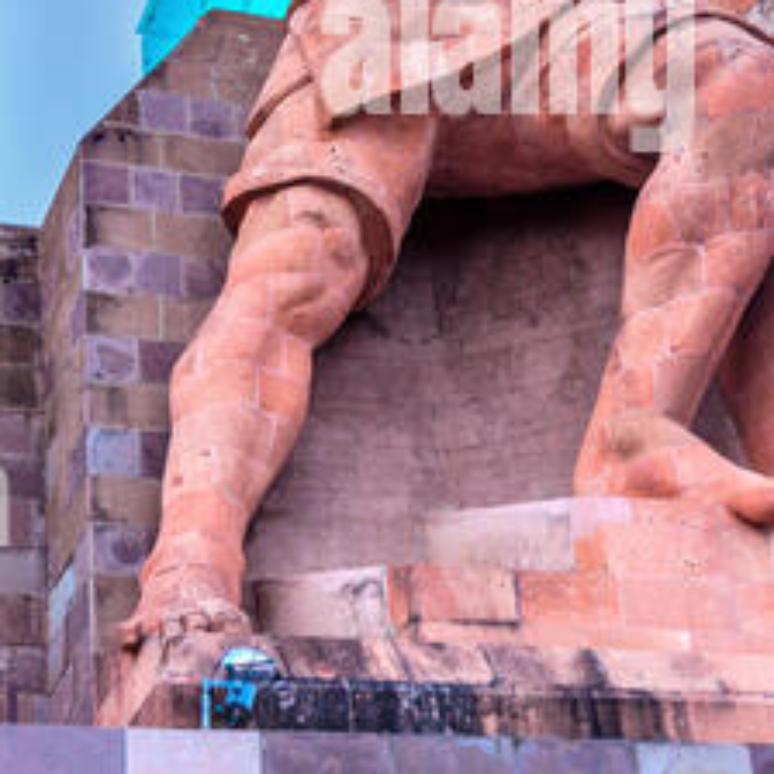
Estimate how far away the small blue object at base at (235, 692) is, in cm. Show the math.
Endpoints: (263, 646), (207, 729)
True size ~ 28.3 cm
Size in pixels = sqrt((263 - 207)**2 + (729 - 646)**2) = 100 px
Focal length ~ 3020 px
Depth = focal length * true size / size in pixels = 3020 * 28.3 / 100 = 854.7 cm
